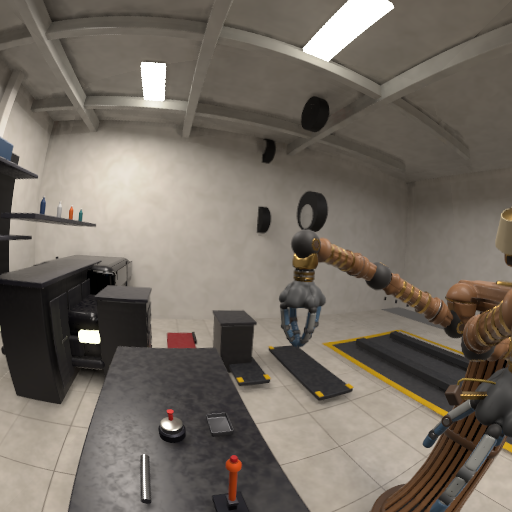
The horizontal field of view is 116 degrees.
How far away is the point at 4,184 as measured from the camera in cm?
156.8

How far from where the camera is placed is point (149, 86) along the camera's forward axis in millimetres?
3170

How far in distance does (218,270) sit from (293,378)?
298.9 centimetres

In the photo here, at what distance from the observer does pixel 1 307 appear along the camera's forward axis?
1495 millimetres

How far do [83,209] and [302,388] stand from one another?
5.14m

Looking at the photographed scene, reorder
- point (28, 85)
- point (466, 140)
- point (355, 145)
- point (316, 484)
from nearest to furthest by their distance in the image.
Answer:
point (316, 484)
point (28, 85)
point (466, 140)
point (355, 145)

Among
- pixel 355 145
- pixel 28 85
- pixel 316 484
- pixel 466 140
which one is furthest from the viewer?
pixel 355 145

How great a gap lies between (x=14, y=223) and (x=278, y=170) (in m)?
5.77

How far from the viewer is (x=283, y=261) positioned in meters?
5.93

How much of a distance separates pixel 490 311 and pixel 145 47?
12.933 feet

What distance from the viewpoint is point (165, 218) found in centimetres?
497.2

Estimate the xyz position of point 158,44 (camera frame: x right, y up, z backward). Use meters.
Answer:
(-1.254, 2.719, -2.287)

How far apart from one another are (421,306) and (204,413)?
1103 millimetres

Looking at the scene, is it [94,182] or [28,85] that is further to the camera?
[94,182]

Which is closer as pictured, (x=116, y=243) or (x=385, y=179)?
(x=116, y=243)

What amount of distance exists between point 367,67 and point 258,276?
464.1cm

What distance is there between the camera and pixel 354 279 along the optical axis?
6723 mm

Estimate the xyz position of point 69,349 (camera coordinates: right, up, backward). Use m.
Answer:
(-2.061, -1.033, -2.138)

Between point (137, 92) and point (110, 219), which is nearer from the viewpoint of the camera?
point (137, 92)

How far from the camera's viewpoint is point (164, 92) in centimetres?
348.3

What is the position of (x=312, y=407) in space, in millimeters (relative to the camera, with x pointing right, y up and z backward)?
(626, -1679, -2419)

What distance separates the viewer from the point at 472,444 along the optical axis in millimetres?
623

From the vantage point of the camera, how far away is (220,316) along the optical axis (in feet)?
10.86
